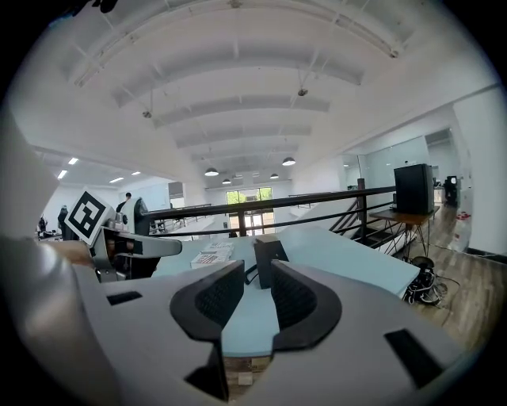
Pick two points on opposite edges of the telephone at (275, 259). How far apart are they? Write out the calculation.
Physical size ≈ 12.1 cm
Opposite edges: (255, 263), (287, 258)
Apparent size = √((287 − 255)² + (263 − 258)²) = 32 px
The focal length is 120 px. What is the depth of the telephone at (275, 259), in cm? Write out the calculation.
Depth = focal length × physical size ÷ apparent size = 120 × 12.1 ÷ 32 = 45.4 cm
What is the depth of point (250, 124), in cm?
371.8
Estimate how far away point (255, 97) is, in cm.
272.1
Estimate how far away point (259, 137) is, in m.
4.389
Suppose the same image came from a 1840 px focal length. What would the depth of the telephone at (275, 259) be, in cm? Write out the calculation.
Depth = focal length × physical size ÷ apparent size = 1840 × 12.1 ÷ 32 = 695.8 cm
